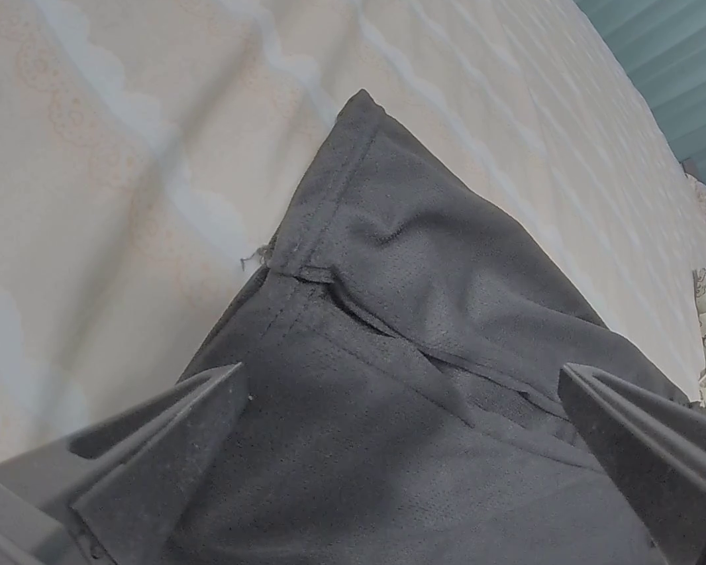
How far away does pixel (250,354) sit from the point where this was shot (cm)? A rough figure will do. Around 11 centimetres.
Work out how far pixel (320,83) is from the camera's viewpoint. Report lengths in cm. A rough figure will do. I'd say 15 centimetres.
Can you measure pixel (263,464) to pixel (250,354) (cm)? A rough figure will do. Around 4 centimetres.
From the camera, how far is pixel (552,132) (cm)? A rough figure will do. About 28 centimetres from the camera.
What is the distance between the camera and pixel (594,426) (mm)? Roughly 73 millimetres.
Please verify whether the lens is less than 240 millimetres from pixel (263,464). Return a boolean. true
